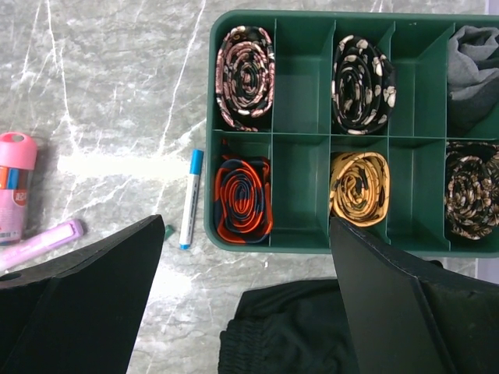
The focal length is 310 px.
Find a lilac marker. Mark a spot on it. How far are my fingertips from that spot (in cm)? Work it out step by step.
Where the fingertips would meet: pixel (244, 223), depth ≈ 14.9 cm
Lilac marker: pixel (18, 253), depth ≈ 37.8 cm
Forward = object depth - fingertip depth = 37.8 - 14.9 = 22.9 cm
Right of the fingertips ≈ -29.0 cm
Down from the fingertips ≈ 6.7 cm
Total distance = √(forward² + right² + down²) = √(22.9² + (-29.0)² + 6.7²) = 37.6 cm
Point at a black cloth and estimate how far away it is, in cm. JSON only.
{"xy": [288, 329], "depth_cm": 34.0}
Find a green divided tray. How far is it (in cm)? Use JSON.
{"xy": [309, 47], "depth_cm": 35.6}
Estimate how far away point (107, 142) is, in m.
0.39
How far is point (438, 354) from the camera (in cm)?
6.5
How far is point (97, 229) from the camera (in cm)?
38.5
